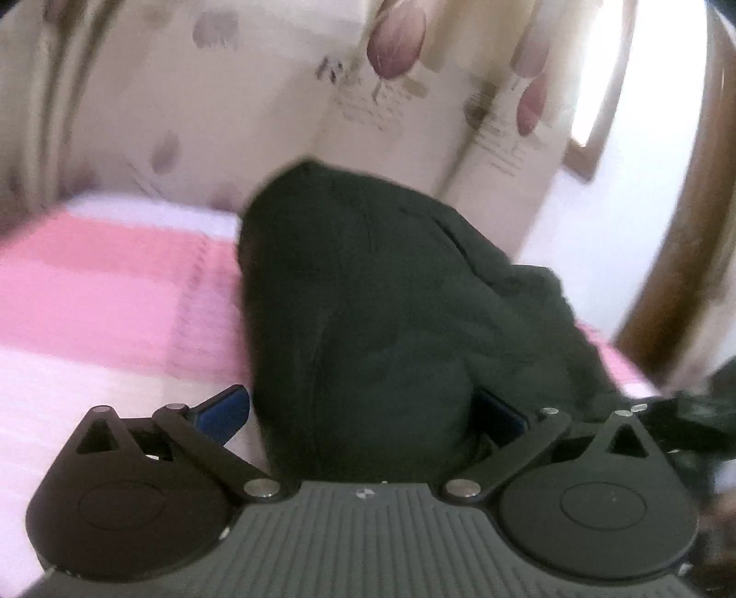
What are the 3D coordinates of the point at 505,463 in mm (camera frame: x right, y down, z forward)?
(32, 36, 67)

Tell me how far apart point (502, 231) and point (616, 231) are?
0.421 meters

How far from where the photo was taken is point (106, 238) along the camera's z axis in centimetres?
35.5

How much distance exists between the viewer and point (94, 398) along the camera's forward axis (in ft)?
0.582

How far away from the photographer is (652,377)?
1031 mm

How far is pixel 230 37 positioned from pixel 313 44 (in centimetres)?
13.5

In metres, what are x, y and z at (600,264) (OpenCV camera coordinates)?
(0.660, -0.111, 0.780)

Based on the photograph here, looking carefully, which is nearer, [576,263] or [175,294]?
[175,294]

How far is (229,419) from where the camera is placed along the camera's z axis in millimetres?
114

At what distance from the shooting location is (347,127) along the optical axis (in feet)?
1.620

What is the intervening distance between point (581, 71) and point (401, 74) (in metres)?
0.409

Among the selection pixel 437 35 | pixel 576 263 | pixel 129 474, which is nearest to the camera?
pixel 129 474

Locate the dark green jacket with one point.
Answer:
(390,313)

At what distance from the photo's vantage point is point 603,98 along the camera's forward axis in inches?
20.99

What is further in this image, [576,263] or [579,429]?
[576,263]

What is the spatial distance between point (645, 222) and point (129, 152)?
127.4 centimetres

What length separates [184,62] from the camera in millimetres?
381

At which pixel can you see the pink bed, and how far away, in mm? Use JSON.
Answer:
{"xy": [93, 294], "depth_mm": 258}

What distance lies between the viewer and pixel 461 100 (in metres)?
0.509
